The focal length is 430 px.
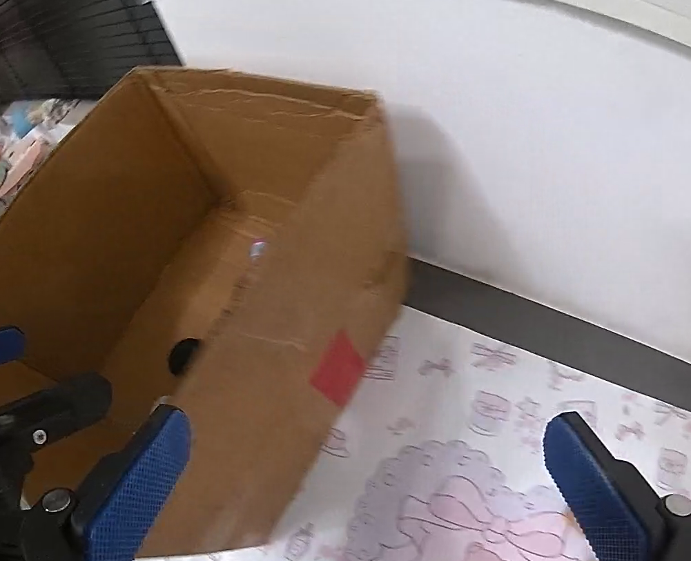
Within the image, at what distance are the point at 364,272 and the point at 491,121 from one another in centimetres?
12.4

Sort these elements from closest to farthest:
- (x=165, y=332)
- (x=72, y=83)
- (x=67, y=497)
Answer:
(x=67, y=497) → (x=165, y=332) → (x=72, y=83)

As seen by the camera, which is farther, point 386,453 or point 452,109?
point 386,453

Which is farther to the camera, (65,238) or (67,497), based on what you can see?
(65,238)

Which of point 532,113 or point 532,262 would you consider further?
point 532,262

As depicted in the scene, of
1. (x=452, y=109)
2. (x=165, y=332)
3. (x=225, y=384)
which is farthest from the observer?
(x=165, y=332)

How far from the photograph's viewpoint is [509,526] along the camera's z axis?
0.27 meters

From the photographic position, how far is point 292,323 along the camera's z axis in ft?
0.69

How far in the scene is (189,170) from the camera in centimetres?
42.8

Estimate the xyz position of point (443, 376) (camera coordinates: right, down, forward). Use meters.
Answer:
(0.082, 0.081, 0.347)

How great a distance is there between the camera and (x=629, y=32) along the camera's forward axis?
0.13 meters

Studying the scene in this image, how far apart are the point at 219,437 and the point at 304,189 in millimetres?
238

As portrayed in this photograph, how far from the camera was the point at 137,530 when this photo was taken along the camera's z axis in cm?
7.3

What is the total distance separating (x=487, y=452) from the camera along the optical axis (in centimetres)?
30.8

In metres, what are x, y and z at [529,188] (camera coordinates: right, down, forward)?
(0.120, -0.061, 0.256)

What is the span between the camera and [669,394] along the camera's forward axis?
28.8 centimetres

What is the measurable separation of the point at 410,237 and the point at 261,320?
230 millimetres

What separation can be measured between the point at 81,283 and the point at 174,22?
0.829 feet

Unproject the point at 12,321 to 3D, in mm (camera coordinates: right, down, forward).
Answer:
(-301, 35, 295)

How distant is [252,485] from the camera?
243mm

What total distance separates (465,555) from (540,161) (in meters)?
0.29

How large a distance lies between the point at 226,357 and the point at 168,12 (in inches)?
10.60

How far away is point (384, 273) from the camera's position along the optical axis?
307 millimetres
